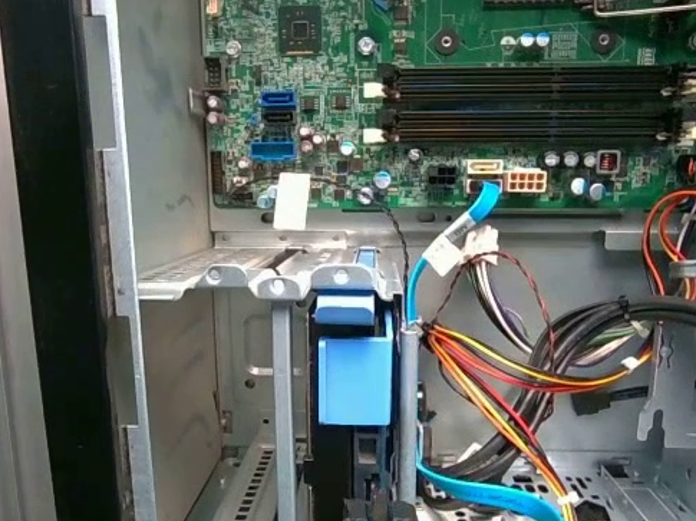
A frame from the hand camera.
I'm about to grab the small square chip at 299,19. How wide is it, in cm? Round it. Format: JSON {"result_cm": 2}
